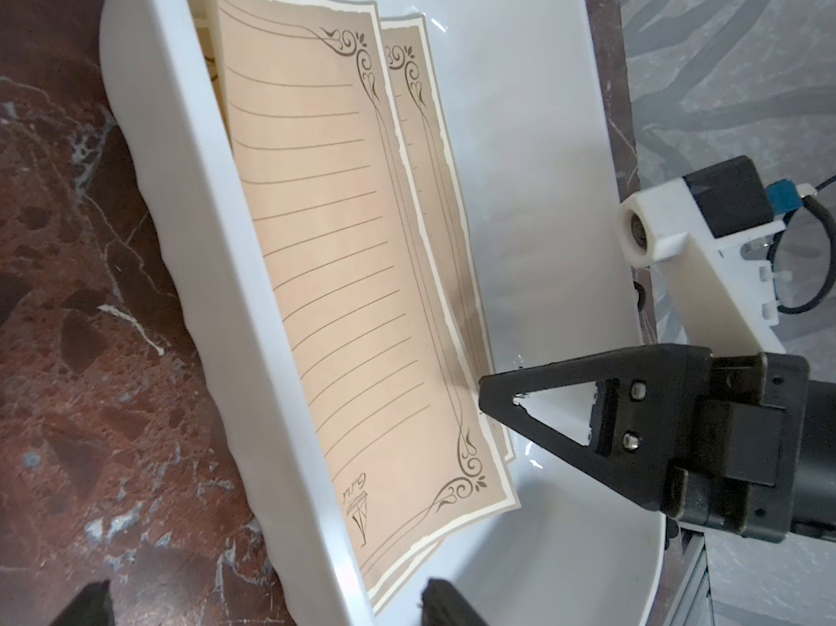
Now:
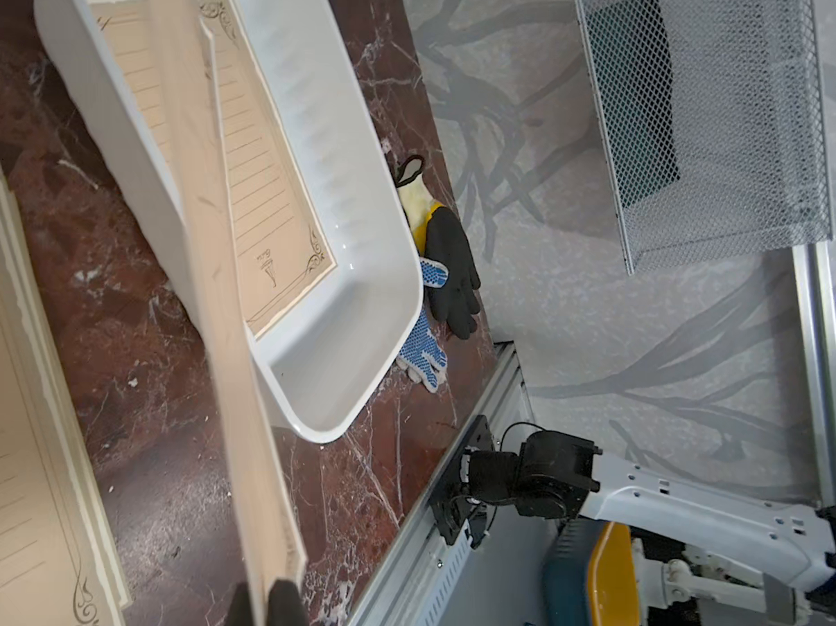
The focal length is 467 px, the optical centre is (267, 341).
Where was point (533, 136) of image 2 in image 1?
[797, 269]
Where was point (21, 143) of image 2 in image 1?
[31, 275]
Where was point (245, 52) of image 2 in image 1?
[434, 126]
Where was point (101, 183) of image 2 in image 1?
[170, 345]
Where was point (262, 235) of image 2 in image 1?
[418, 418]
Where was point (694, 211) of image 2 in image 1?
out of view
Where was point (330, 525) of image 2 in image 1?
out of view
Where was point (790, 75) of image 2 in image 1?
out of view
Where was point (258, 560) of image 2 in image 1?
moved
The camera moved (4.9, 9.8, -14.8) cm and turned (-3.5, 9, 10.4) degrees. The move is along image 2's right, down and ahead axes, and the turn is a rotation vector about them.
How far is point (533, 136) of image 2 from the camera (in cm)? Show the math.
In image 1: (797, 269)
Lens distortion: small, but non-square pixels can throw off triangulation
Estimated depth ~ 71.7 cm
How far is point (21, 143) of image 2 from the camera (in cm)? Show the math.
In image 1: (31, 275)
Lens distortion: small, but non-square pixels can throw off triangulation
Estimated depth ~ 27.6 cm
